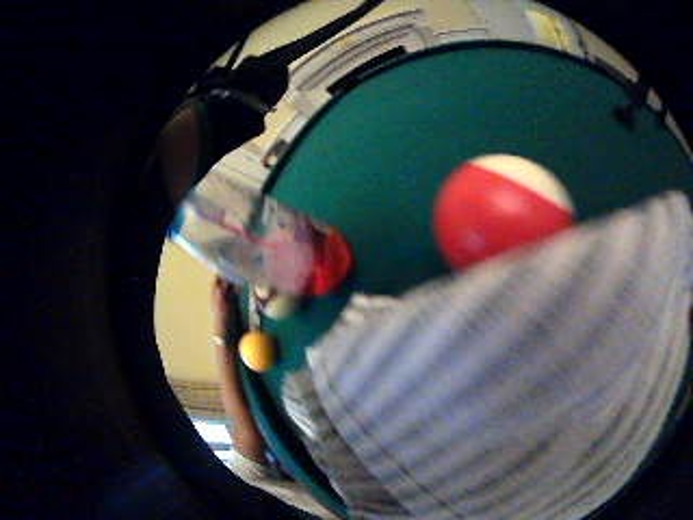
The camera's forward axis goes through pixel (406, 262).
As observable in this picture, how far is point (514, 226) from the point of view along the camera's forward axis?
0.046 meters

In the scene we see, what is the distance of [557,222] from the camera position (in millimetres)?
41

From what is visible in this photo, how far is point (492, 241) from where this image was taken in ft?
0.167

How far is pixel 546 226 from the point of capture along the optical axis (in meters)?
0.042
